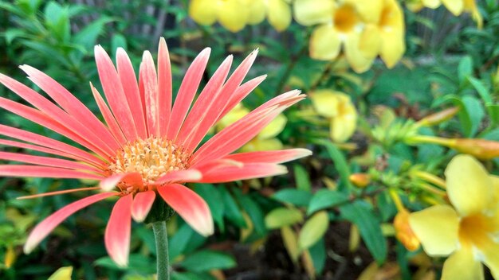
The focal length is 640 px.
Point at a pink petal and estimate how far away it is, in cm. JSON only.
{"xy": [69, 103], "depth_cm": 17.6}
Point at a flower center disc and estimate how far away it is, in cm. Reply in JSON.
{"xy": [151, 158], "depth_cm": 19.4}
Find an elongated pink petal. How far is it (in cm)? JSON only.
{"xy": [214, 106], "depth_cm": 17.7}
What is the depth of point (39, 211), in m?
0.27
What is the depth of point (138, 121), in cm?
19.0
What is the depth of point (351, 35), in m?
0.27
